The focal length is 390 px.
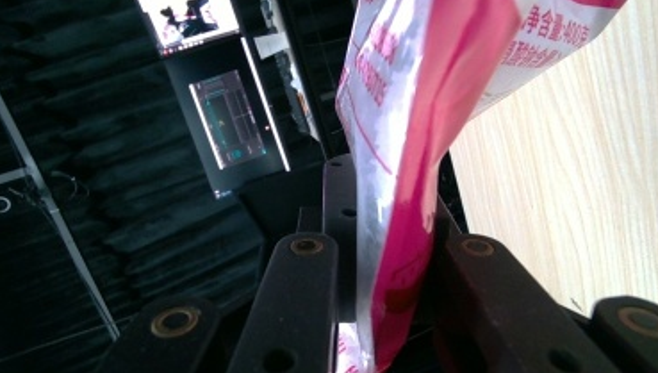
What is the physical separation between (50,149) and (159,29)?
3.658 feet

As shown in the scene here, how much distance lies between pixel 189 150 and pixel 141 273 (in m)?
0.84

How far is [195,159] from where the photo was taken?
7.843 ft

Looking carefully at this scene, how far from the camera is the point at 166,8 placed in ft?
5.95

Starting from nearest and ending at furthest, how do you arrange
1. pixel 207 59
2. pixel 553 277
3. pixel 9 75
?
pixel 553 277 → pixel 207 59 → pixel 9 75

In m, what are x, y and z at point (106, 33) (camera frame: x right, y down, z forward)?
(-1.278, -0.882, 2.275)

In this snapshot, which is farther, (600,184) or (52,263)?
(52,263)

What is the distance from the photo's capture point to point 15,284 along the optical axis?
94.33 inches

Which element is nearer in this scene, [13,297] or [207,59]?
[207,59]

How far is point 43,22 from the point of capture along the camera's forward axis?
225.7 centimetres

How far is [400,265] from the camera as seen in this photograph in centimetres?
7.3

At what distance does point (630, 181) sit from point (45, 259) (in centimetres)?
290.0

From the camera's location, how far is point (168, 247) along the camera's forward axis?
246.1cm

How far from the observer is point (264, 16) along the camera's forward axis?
1.77 meters

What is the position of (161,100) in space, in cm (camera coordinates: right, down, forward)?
(-99.1, -50.8, 233.9)

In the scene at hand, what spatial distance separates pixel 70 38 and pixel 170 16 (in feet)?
2.87

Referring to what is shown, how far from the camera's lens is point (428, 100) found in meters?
0.06
